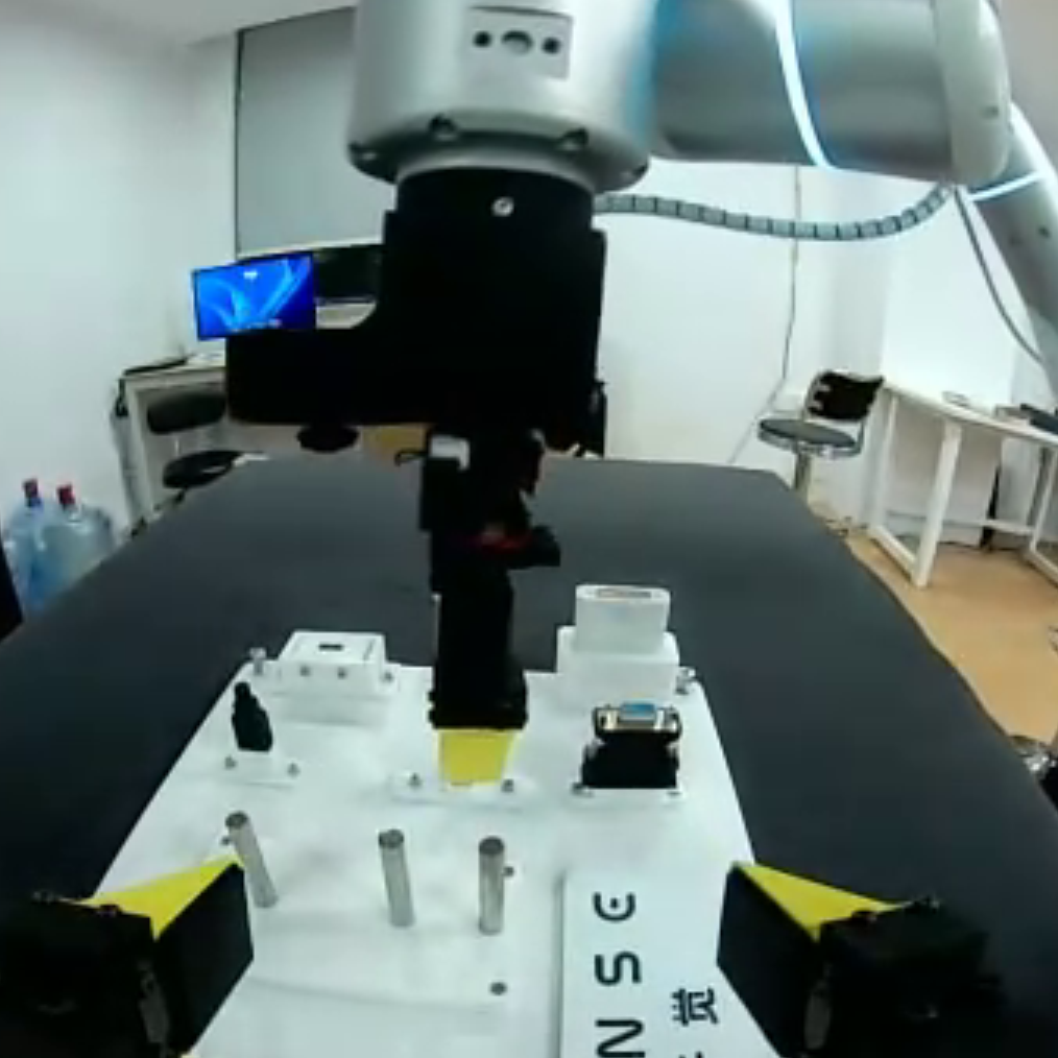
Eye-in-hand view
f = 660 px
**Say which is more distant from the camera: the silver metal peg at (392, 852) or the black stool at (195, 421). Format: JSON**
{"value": "black stool"}

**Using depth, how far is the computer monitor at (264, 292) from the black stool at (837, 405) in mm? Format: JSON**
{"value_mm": 2528}

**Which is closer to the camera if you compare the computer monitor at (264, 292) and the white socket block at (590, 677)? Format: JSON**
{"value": "white socket block"}

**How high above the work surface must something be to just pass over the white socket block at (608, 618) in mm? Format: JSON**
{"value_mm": 63}

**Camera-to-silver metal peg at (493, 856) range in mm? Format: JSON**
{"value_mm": 192}

